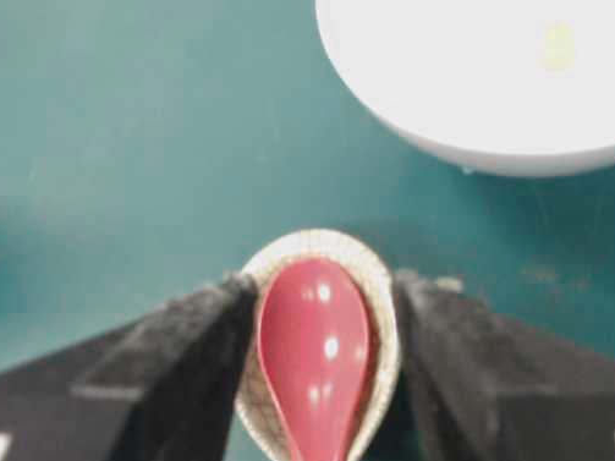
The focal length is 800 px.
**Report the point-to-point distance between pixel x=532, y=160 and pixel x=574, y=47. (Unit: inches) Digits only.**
4

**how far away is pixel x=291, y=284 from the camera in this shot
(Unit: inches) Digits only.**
11

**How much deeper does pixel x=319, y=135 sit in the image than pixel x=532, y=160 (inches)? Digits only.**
4

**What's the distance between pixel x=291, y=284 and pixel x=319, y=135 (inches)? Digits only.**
3

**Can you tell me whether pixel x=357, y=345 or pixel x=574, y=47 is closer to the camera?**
pixel x=357, y=345

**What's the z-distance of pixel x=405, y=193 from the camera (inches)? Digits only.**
12

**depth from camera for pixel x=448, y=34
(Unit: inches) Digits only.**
13

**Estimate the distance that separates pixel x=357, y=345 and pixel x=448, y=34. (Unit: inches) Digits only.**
5

